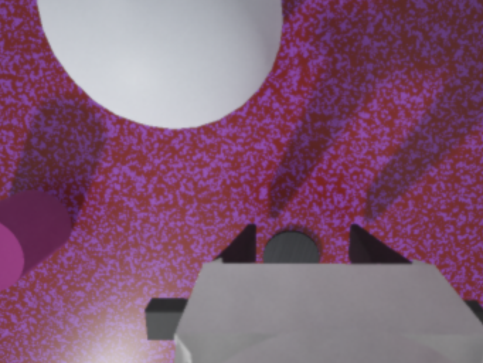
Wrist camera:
Q: The ball closer than 0.2 m to the fingertips?
A: Yes.
Q: How far forward of the tool tip is the coin, along the tool axis?
A: 0.007 m along the approach axis.
Q: Check whether the cylinder sits less than 0.065 m away from the jaw tips.
A: No.
Q: In the gripper's own coordinates, how far up or down is the coin from its approach axis?
A: 0.008 m down in the tool frame.
